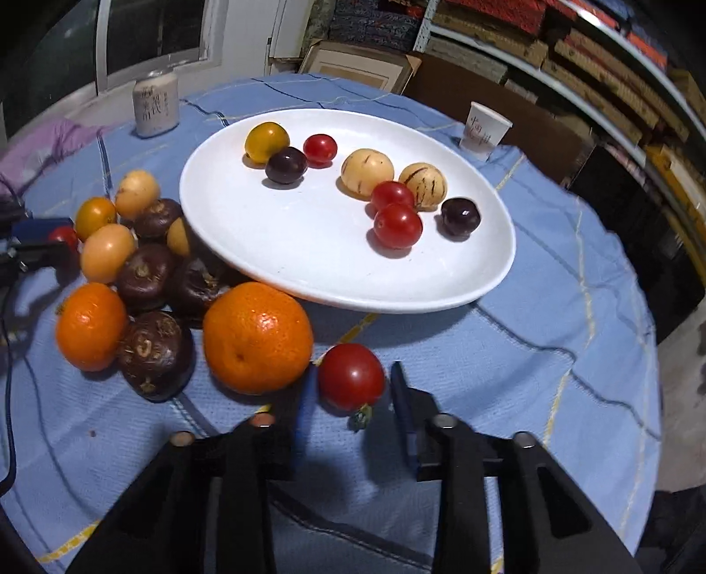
Query: which one is more distant the point at (x=289, y=148) or the point at (x=300, y=80)
A: the point at (x=289, y=148) B: the point at (x=300, y=80)
Result: B
Query: camera to the point at (x=456, y=80) distance pls
A: 0.394 m B: 0.859 m
Result: B
Query: Determine whether the point at (x=535, y=429) is positioned at a distance of less than 0.2 m from the camera.
A: No B: Yes
Result: B
Query: Guess how far the point at (x=200, y=345) is from the lens.
A: 0.262 m B: 0.123 m C: 0.057 m
Result: B
Query: Distance of the point at (x=368, y=234) from the lens?
A: 0.181 m B: 0.112 m C: 0.069 m D: 0.043 m
Result: A
Query: I want to know how far the point at (x=552, y=283) is from the camera.
A: 0.444 m B: 0.219 m
Result: B
